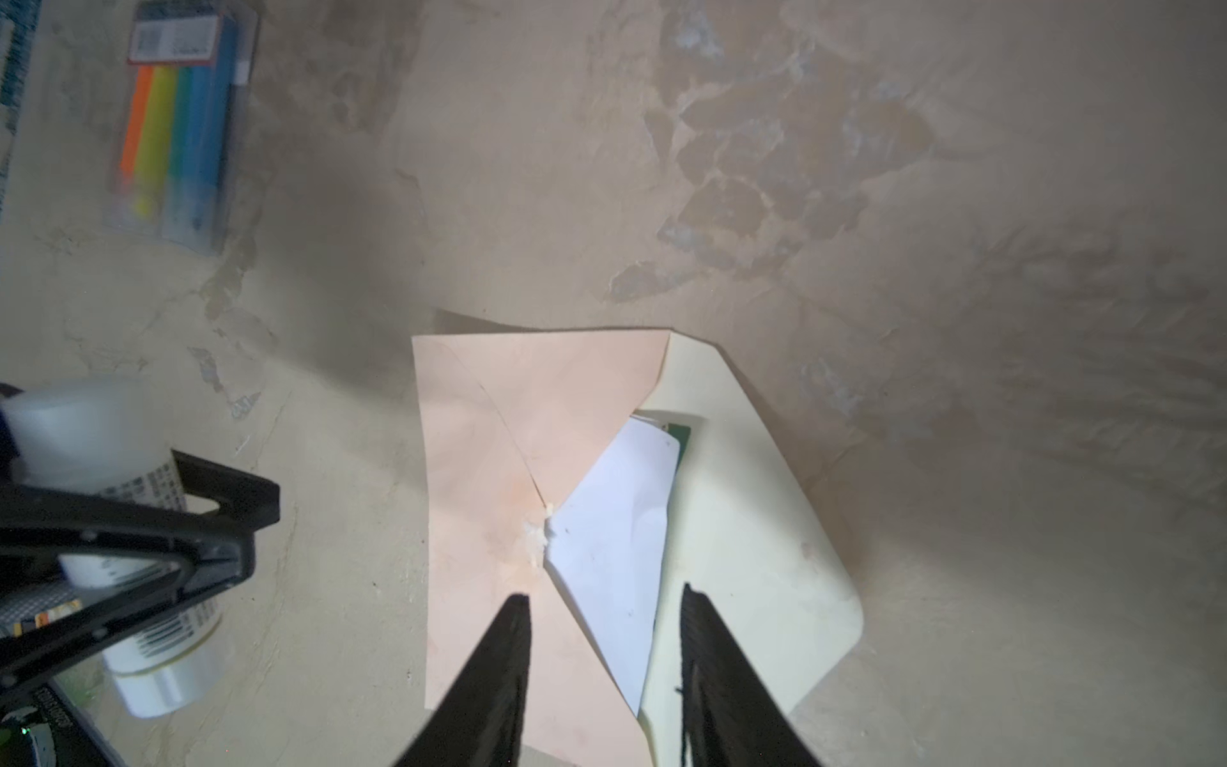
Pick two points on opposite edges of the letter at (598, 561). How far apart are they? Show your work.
Real size ~ 4.8 cm
Edges: (545, 554), (661, 570)
Size in pixels = sqrt((661 - 545)**2 + (570 - 554)**2) = 117 px
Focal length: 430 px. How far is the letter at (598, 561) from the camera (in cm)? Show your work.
Distance from the camera = focal length * real size / size in pixels = 430 * 4.8 / 117 = 17.6 cm
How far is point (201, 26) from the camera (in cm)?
24.7
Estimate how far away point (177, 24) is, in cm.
25.4
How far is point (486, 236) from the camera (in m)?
0.19
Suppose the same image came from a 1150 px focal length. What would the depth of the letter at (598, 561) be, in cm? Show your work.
Distance from the camera = focal length * real size / size in pixels = 1150 * 4.8 / 117 = 47.2 cm
